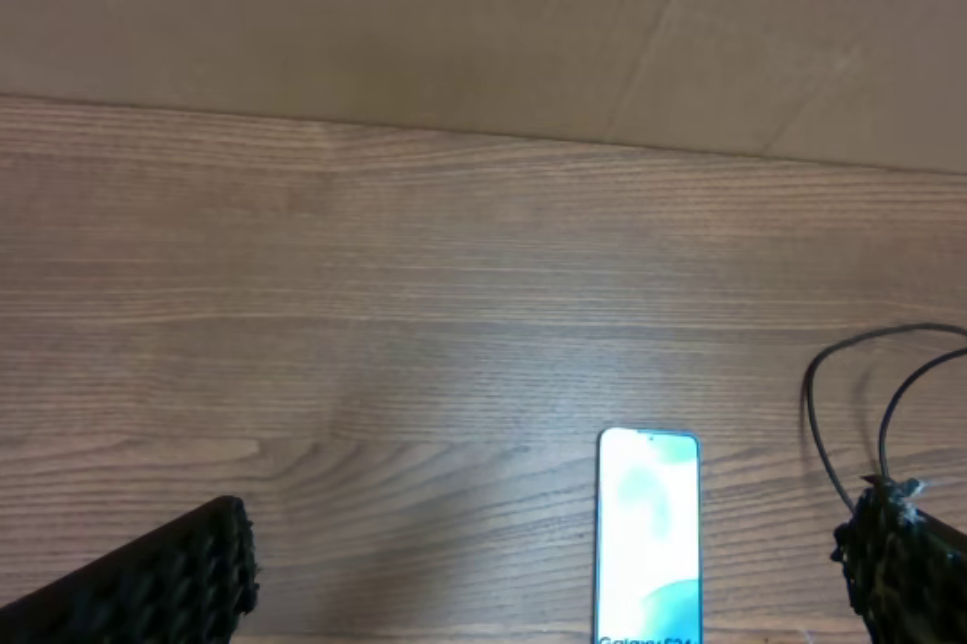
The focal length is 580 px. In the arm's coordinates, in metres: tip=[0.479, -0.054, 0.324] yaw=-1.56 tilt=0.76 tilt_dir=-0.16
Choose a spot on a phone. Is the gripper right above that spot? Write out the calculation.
Phone: at (649, 562)
Spot straight below the gripper: (452, 504)
Gap right in the picture ≈ 0.139 m
Gap up in the picture ≈ -0.038 m
Picture right, in the arm's axes = (cos(yaw), sin(yaw)) = (cos(-1.56), sin(-1.56)) = (0.011, -1.000)
Picture up, in the arm's axes = (-sin(yaw), cos(yaw)) = (1.000, 0.011)
Move = gap right × picture right + gap up × picture up = 0.139 × (0.011, -1.000) + (-0.038) × (1.000, 0.011) = (-0.036, -0.139) m
Goal = tip + move = (0.479, -0.054) + (-0.036, -0.139) = (0.443, -0.193) m
Length of the move = √((-0.036)² + (-0.139)²) = 0.144 m
Lined up (within 0.02 m)? 0.144 ≥ 0.02, so no
